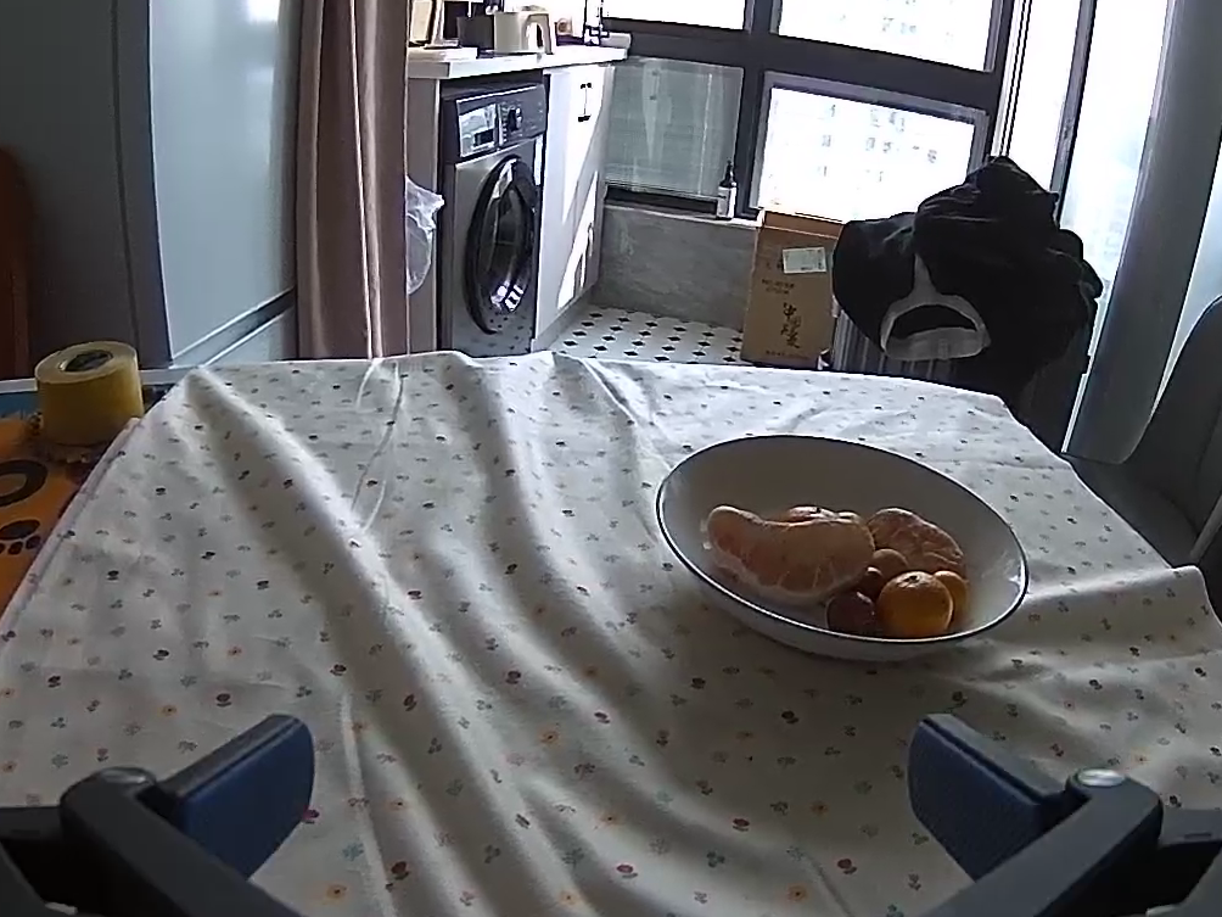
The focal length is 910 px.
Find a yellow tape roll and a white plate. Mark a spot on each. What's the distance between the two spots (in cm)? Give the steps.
Yellow tape roll: at (87, 384), depth ≈ 55.3 cm
White plate: at (769, 477), depth ≈ 54.9 cm
Offset in the image plane ≈ 46.9 cm
Depth offset = 55.3 - 54.9 = 0.4 cm
Distance = sqrt(offset in the image plane^2 + depth offset^2) = sqrt(46.9^2 + 0.4^2) = 46.9 cm
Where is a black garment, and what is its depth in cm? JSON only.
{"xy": [979, 279], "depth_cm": 132.9}
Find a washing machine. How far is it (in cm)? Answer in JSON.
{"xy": [492, 130], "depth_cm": 189.8}
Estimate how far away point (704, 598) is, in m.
0.471
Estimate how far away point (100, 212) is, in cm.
97.7
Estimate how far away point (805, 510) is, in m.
0.483
